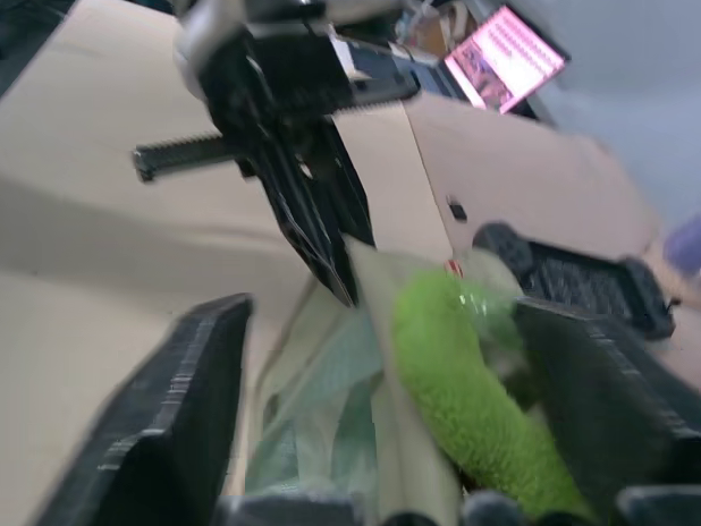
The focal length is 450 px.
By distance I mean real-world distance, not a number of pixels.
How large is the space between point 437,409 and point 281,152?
123 mm

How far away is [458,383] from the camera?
8.6 cm

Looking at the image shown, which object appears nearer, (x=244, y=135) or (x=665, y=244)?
(x=244, y=135)

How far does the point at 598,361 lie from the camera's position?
7.2cm

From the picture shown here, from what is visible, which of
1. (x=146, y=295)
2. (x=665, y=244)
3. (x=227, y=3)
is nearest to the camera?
(x=227, y=3)

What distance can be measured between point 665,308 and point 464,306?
44.9cm

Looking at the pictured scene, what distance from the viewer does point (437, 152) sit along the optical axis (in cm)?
56.0

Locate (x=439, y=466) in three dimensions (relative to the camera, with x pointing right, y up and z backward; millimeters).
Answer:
(17, -39, -85)

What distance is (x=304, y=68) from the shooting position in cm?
17.3

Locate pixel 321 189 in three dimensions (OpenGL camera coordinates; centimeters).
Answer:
(-1.2, 3.0, -18.1)

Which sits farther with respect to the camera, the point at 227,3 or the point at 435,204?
the point at 435,204

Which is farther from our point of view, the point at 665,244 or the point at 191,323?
the point at 665,244

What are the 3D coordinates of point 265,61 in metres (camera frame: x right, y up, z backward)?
(-0.032, 0.075, -0.166)

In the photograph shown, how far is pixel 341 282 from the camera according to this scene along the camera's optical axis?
0.547 ft

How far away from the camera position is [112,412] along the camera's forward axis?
0.195 feet

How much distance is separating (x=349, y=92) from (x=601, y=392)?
149mm

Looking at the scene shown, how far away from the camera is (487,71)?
1087 millimetres

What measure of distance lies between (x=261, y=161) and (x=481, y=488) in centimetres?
14.0

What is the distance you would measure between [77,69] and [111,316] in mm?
280

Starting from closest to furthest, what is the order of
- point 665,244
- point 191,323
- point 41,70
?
point 191,323 → point 41,70 → point 665,244

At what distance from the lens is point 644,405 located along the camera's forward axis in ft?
0.204

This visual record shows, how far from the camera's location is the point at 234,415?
0.268 ft

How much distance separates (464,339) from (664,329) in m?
0.438
